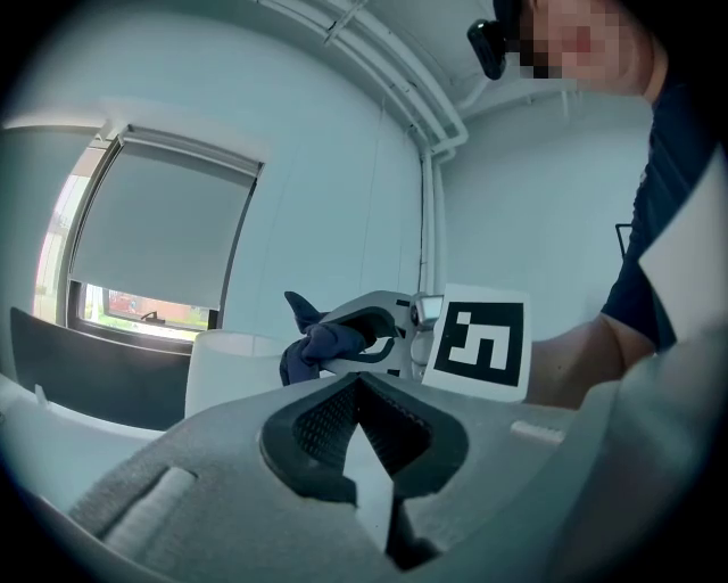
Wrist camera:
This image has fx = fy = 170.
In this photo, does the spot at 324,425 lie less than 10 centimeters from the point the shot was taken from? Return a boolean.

true

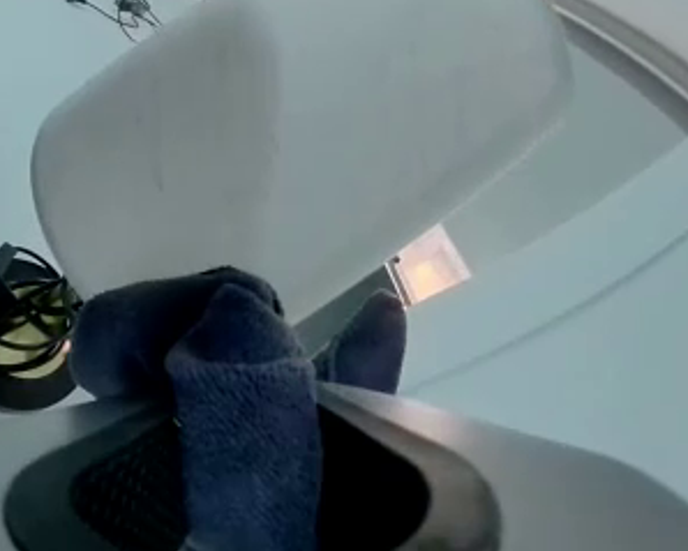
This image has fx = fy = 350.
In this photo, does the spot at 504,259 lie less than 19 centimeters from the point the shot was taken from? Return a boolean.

false

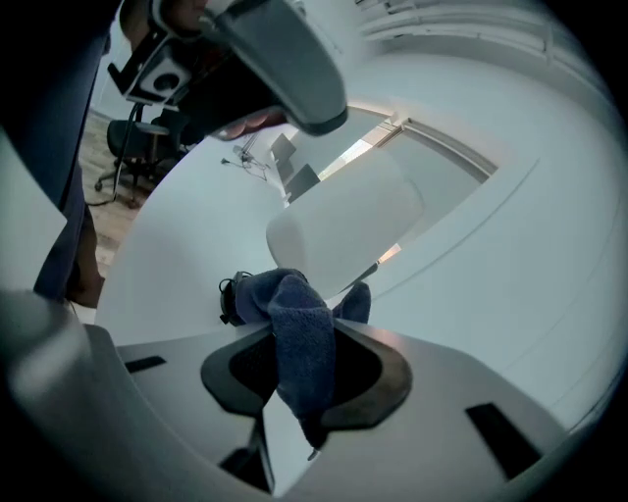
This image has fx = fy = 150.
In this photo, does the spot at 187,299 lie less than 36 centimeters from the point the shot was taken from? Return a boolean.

true

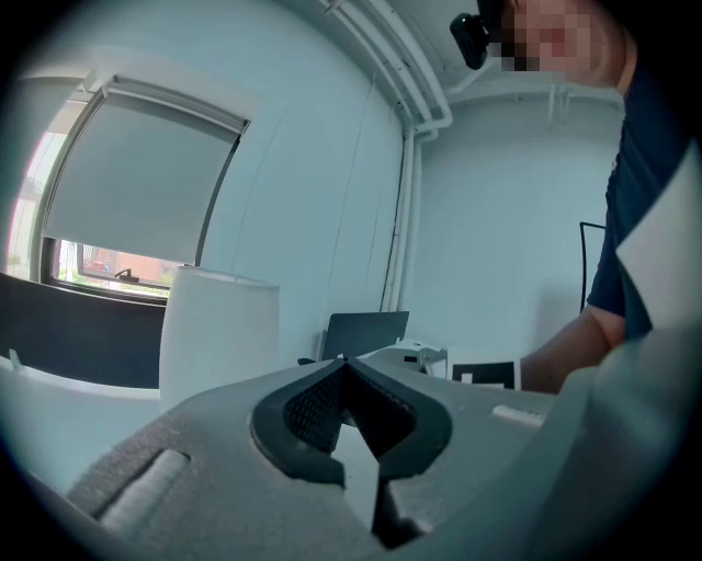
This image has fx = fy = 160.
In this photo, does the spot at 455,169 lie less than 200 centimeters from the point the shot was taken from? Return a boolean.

true

